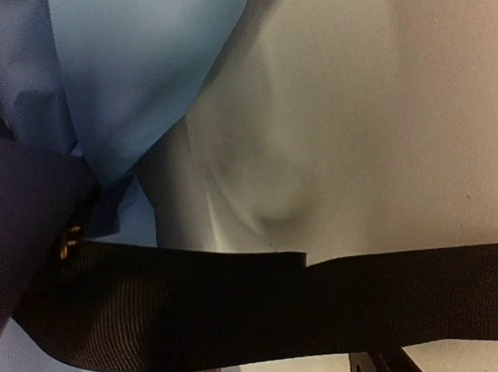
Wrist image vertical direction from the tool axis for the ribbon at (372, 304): up
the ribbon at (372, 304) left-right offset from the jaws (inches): 0.8 to the right
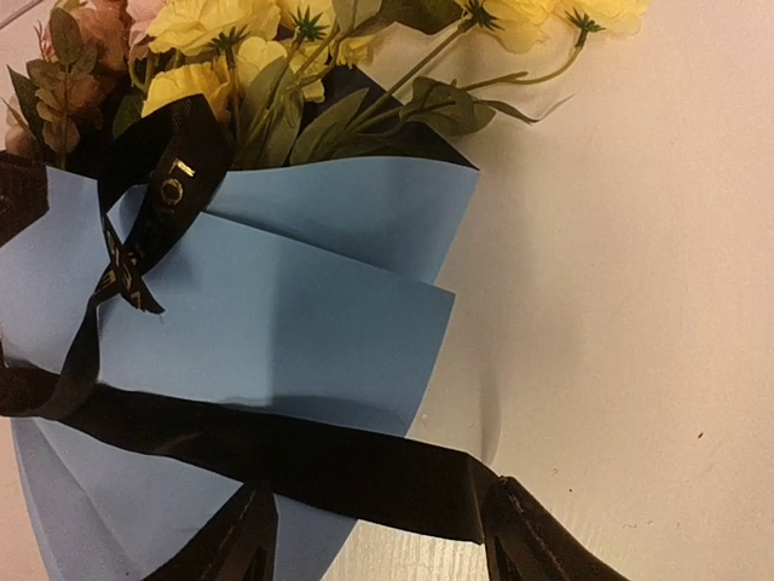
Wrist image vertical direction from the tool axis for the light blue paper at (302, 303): up
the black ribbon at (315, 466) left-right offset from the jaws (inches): 0.8 to the left
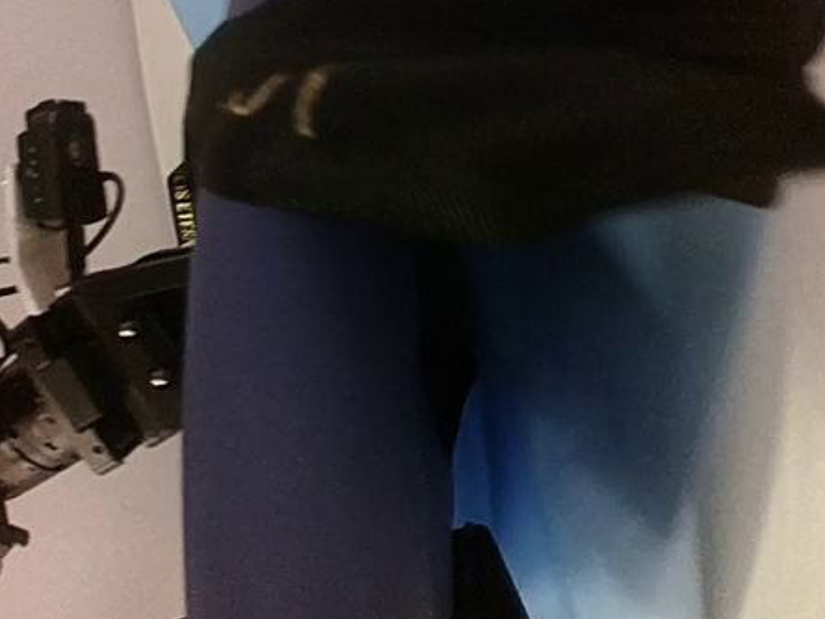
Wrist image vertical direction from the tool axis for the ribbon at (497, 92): up
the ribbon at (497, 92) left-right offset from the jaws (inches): 0.2 to the right
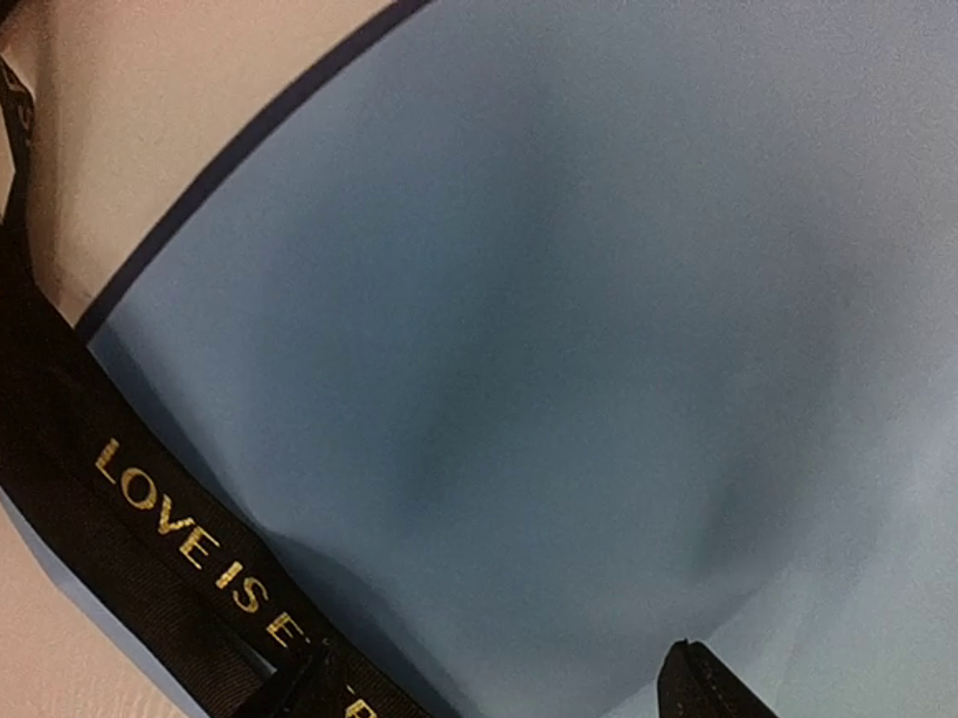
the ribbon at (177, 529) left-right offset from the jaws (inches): 3.0 to the left
